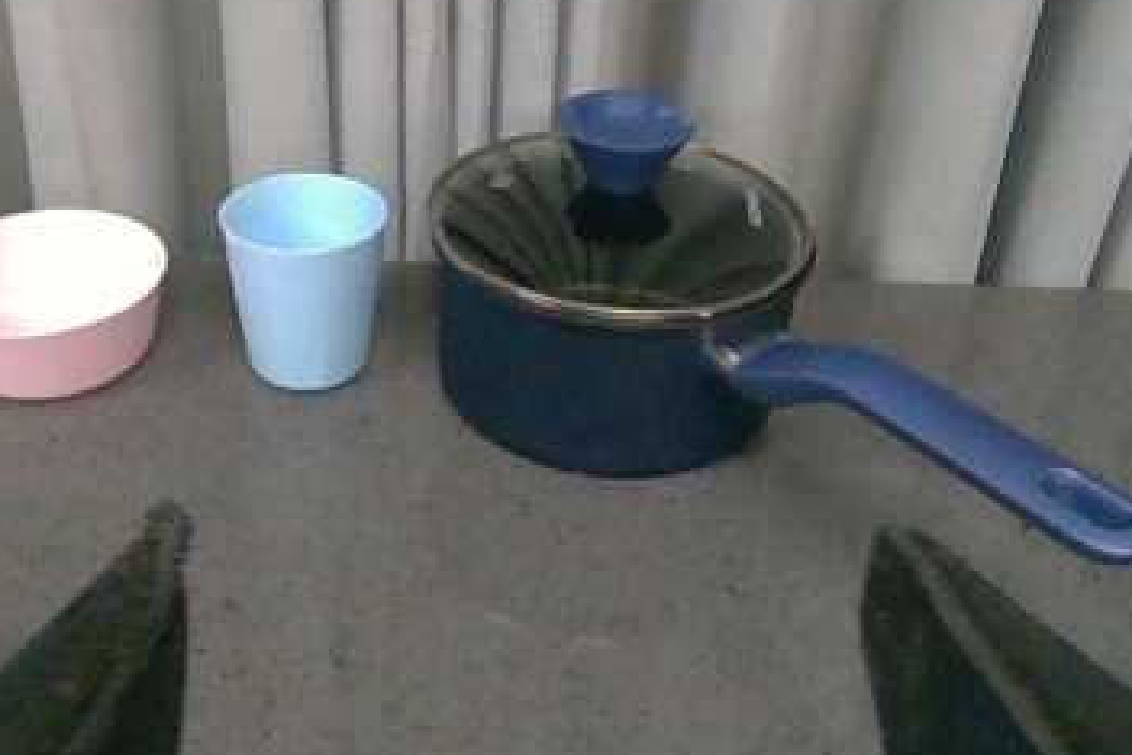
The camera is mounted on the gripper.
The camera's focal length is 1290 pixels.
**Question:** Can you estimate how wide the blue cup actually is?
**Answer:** 65 mm

